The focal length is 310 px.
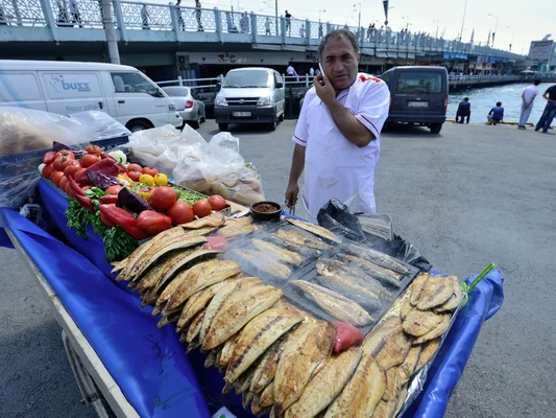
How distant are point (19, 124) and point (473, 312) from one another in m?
4.12

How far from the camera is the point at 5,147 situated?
2974mm

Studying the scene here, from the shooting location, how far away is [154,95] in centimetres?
926

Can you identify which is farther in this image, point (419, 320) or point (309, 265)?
point (309, 265)

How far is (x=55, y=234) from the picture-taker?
10.2ft

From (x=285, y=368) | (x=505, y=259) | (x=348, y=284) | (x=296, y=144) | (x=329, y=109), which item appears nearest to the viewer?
(x=285, y=368)

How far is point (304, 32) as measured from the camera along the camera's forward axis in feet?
84.7

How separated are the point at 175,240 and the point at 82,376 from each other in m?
1.25

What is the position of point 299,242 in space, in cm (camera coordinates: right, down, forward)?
(11, 18, 166)

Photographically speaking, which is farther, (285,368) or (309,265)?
(309,265)

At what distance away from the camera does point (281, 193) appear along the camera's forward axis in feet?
18.8

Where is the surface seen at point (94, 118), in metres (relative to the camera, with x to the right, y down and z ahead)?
(-2.43, -1.19, 4.08)

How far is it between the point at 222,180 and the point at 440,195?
15.3ft

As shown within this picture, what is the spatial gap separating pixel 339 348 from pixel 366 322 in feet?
0.69

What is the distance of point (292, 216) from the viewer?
2.15 meters

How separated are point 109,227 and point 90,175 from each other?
2.31 feet

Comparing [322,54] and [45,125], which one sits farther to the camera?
[45,125]

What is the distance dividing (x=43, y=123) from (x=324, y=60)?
3151 millimetres

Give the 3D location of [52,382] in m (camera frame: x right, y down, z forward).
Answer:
(-1.70, 1.31, 2.31)

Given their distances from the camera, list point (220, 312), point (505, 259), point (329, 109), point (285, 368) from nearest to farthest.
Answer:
point (285, 368), point (220, 312), point (329, 109), point (505, 259)

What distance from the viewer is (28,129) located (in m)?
3.19

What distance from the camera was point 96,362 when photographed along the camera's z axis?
1.35 m

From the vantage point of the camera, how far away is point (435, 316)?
1.23 meters
